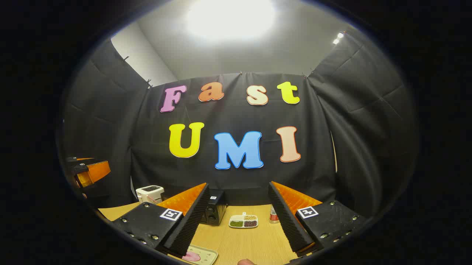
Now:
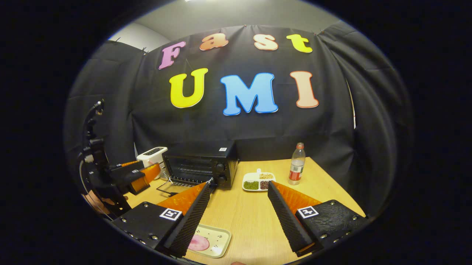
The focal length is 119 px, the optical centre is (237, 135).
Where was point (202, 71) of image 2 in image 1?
[199, 126]
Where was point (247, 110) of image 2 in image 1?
[236, 166]
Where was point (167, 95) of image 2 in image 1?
[166, 142]
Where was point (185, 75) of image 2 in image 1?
[183, 126]
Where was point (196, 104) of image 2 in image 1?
[192, 156]
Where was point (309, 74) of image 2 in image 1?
[294, 129]
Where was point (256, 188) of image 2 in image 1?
[241, 226]
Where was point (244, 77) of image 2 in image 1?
[235, 135]
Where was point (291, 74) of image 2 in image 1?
[277, 131]
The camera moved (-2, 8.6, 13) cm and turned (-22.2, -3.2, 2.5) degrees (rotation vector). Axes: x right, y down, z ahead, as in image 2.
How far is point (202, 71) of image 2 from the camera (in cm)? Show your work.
Match in image 1: (199, 126)
Lens distortion: too large to triangulate
Depth ≈ 68.3 cm
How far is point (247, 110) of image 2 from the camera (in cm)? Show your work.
Match in image 1: (236, 166)
Lens distortion: too large to triangulate
Depth ≈ 69.4 cm
